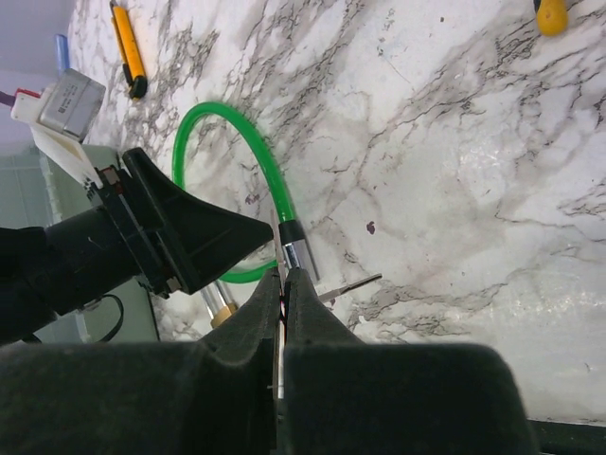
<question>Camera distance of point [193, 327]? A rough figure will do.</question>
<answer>524 mm</answer>
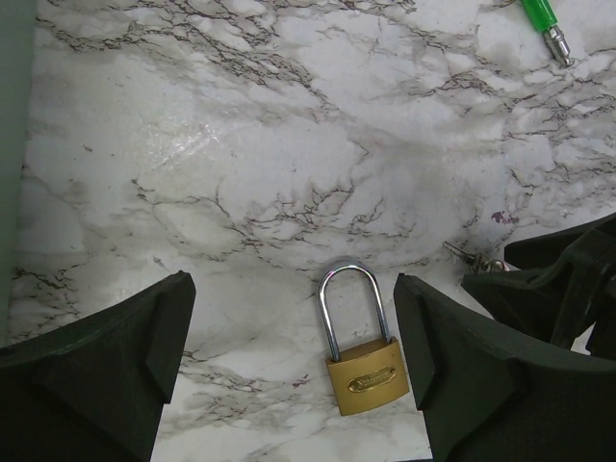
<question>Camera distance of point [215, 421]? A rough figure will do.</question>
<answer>278 mm</answer>
